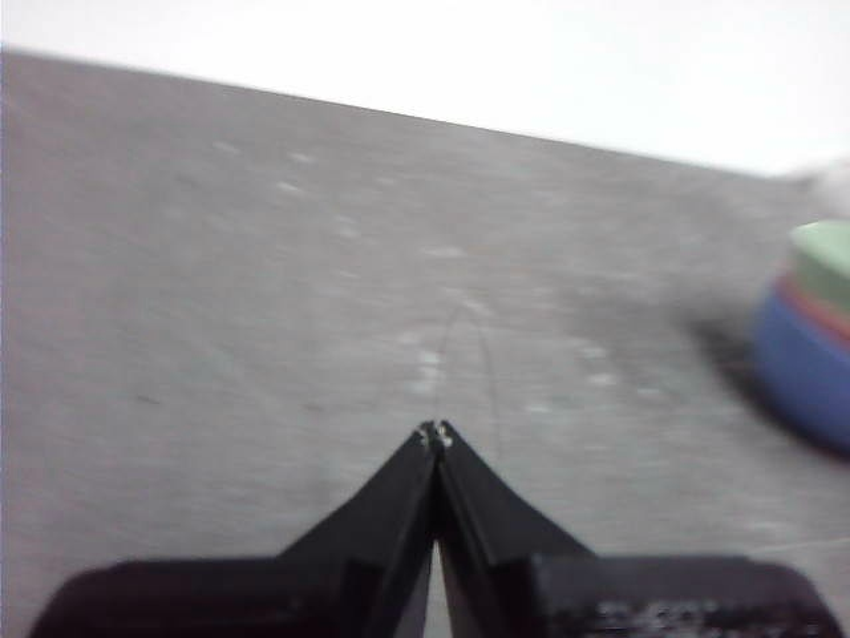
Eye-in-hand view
> If a grasp were aimed at the exact centre of this view, on which side of the blue bowl at (x=801, y=362) would the gripper close, left or right?
left
> Suppose the image were accidentally flipped left-to-right. On which side of centre would the green bowl at (x=821, y=242) then be, left or right?
left
> To push the green bowl at (x=821, y=242) off the farther of the photo's left and right edges, which side of it do I poke, left or right?
right
